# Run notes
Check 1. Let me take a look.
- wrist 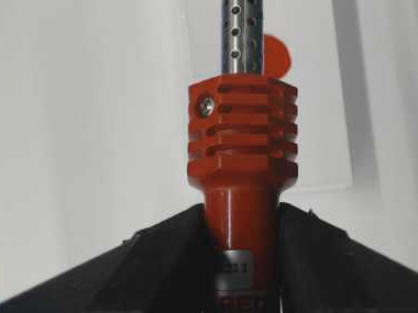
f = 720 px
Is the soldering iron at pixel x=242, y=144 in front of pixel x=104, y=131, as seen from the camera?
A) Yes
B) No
A) Yes
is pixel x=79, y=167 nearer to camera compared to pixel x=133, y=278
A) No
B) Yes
A) No
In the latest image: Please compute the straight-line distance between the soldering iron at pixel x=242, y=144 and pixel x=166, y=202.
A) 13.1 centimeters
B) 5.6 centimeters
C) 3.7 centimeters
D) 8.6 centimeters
A) 13.1 centimeters
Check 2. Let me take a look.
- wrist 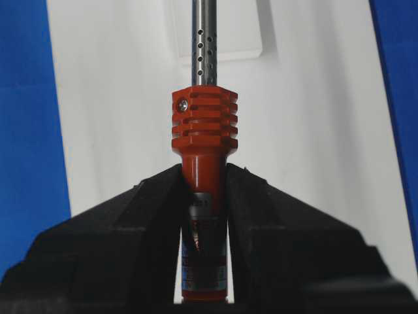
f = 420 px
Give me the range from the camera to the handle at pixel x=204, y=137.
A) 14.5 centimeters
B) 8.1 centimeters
A) 14.5 centimeters
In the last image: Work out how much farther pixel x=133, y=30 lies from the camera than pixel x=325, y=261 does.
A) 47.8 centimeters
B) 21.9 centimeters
B) 21.9 centimeters
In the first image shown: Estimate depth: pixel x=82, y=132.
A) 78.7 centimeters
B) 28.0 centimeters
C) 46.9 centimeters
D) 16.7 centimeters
B) 28.0 centimeters
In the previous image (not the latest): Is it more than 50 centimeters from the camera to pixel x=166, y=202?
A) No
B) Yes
A) No
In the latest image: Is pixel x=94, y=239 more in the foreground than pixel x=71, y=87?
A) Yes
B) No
A) Yes
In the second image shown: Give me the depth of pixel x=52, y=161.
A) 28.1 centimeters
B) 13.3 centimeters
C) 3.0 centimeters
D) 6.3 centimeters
A) 28.1 centimeters
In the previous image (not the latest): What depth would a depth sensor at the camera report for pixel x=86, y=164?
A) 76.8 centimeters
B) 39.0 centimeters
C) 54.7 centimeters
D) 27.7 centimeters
D) 27.7 centimeters
